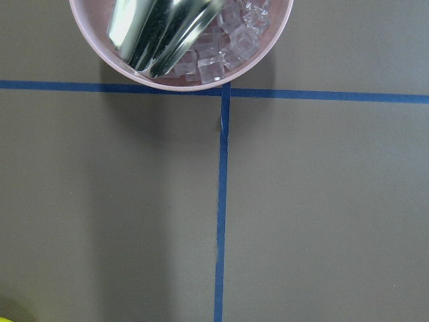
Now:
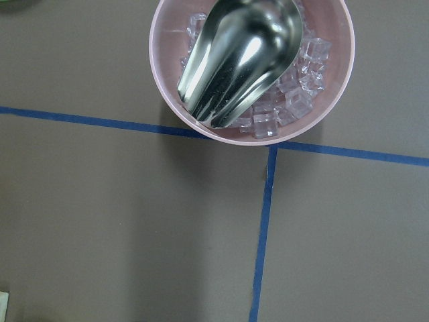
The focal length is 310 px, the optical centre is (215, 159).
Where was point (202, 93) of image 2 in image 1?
[136, 40]
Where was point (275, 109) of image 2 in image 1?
[221, 52]
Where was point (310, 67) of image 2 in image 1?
[253, 2]
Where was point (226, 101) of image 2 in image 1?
[165, 46]
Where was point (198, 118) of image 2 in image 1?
[136, 67]
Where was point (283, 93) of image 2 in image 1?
[228, 34]
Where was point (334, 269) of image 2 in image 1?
[296, 214]
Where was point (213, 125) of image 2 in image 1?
[152, 73]
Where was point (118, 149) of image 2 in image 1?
[59, 113]
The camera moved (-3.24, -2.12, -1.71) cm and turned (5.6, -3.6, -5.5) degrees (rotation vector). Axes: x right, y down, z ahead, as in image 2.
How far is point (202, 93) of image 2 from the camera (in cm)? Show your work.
In image 1: (136, 40)
Lens distortion: small
Corrected for the turn = (136, 40) rotated by (-5.6, 3.6, 5.5) degrees = (168, 69)
Disparity in x = 168 - 202 = -34 px
Pixels from centre = 168 - 215 = -47 px
Depth = (focal length × move right - pixels from centre × move ahead) / disparity = (310 × (-3.24) - (-47) × (-1.71)) / (-34) = (-1004.4 - 80.37) / (-34) = -1084.77 / (-34) = 31.9 cm
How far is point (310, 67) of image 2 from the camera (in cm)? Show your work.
In image 1: (253, 2)
Lens distortion: small
Corrected for the turn = (253, 2) rotated by (-5.6, 3.6, 5.5) degrees = (284, 42)
Disparity in x = 284 - 310 = -26 px
Pixels from centre = 284 - 215 = 69 px
Depth = (focal length × move right - pixels from centre × move ahead) / disparity = (310 × (-3.24) - 69 × (-1.71)) / (-26) = (-1004.4 - (-117.99)) / (-26) = -886.41 / (-26) = 34.1 cm
